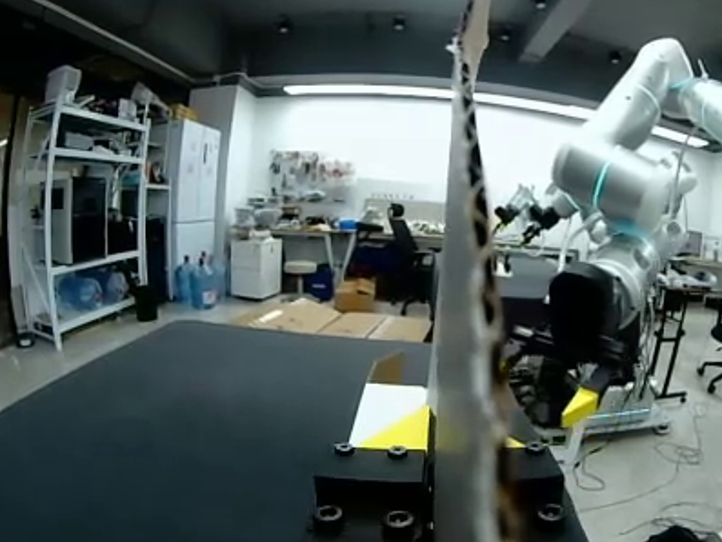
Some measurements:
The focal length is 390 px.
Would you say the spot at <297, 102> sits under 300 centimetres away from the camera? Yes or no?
no

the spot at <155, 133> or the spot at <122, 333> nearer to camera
the spot at <122, 333>

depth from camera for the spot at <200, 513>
26 centimetres

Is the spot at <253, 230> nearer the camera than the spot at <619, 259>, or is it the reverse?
the spot at <619, 259>

